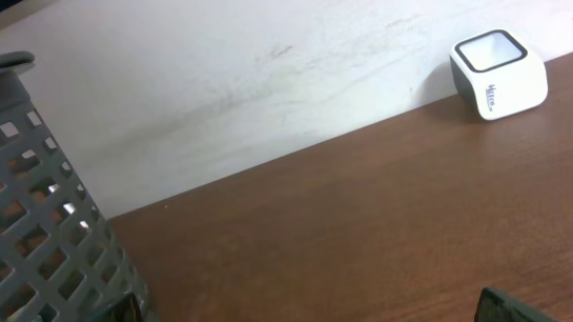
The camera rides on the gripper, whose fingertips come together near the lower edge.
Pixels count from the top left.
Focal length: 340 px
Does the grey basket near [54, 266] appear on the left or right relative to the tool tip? Hmm, left.
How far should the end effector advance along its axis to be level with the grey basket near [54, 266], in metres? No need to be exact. 0.11 m in the pointing direction.
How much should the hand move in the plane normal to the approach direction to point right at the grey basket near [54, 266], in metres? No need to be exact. You'd move 0.18 m to the left and 0.08 m down.
